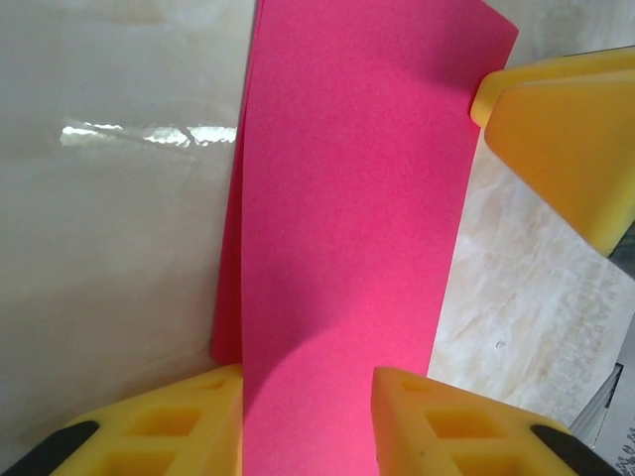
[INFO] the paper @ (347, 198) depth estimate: 104 mm
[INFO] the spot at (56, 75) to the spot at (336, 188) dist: 63 mm
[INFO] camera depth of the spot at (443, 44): 110 mm
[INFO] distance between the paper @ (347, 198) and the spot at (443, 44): 53 mm
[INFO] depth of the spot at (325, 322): 112 mm
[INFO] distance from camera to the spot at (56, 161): 61 mm
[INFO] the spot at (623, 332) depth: 519 mm
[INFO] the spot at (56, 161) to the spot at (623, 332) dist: 664 mm
